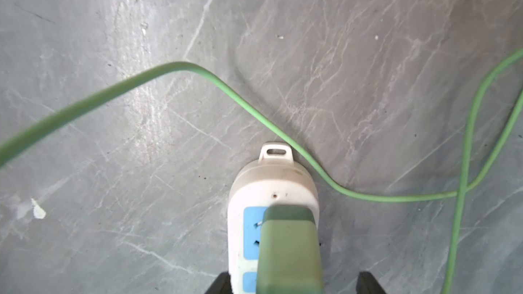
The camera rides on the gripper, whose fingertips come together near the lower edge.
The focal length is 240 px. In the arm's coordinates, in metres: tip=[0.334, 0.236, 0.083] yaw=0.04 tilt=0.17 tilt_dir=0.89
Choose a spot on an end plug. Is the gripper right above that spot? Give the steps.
End plug: pixel (290, 254)
Where the gripper would land: (296, 284)
Gap right in the image ≈ -0.002 m
Gap up in the image ≈ 0.004 m
Image right, in the arm's axes = (cos(yaw), sin(yaw)) = (cos(0.04), sin(0.04)) = (0.999, 0.040)
Image up, in the arm's axes = (-sin(yaw), cos(yaw)) = (-0.040, 0.999)
Move = gap right × image right + gap up × image up = -0.002 × (0.999, 0.040) + 0.004 × (-0.040, 0.999) = (-0.002, 0.004) m
Target = tip + move = (0.334, 0.236) + (-0.002, 0.004) = (0.332, 0.240) m
Distance to move = √((-0.002)² + 0.004²) = 0.004 m
Lined up (within 0.02 m)? 0.004 < 0.02, so yes
